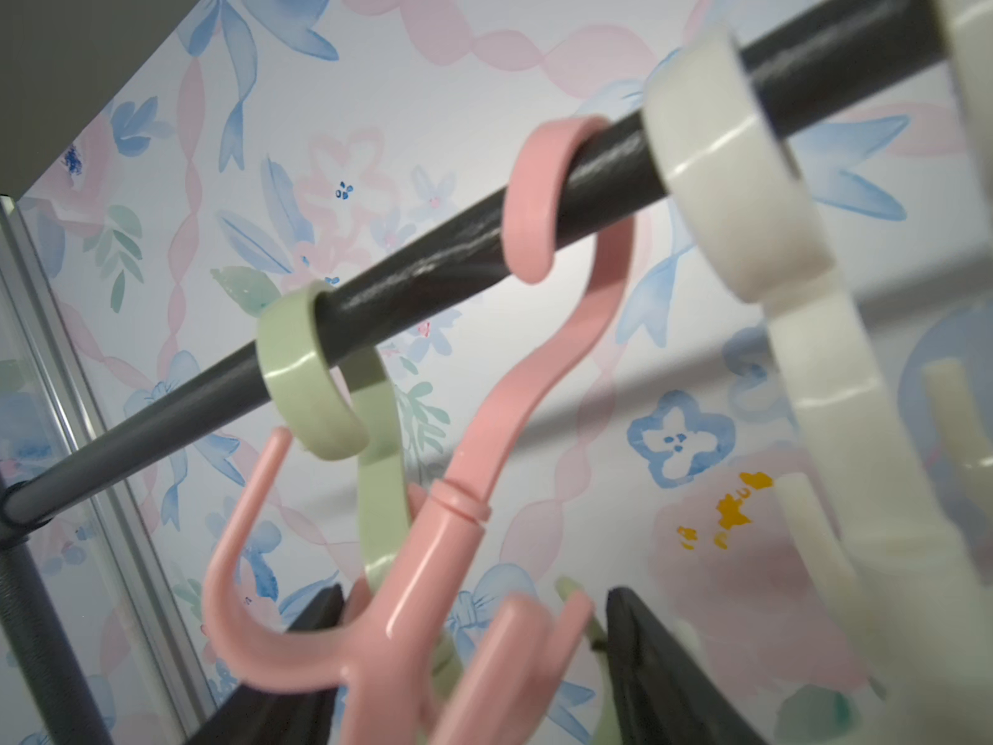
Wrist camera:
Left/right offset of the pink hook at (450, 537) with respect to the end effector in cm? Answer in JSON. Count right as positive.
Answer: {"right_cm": -0.7}
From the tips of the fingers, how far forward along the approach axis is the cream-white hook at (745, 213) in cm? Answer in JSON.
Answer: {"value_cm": 0.6}
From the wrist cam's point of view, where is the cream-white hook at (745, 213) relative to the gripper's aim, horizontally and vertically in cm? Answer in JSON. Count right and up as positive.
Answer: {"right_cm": 4.0, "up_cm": 8.0}
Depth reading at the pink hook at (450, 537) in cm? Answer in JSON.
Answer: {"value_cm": 7.6}
